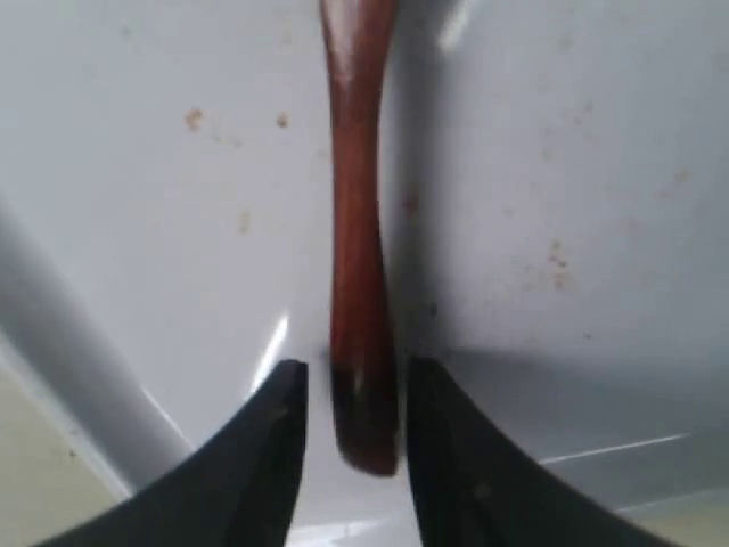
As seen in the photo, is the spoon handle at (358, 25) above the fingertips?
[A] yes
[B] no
[A] yes

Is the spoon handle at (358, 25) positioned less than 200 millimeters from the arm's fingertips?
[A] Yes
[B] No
[A] Yes

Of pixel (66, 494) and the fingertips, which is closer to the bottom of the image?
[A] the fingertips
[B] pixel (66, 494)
[B] pixel (66, 494)

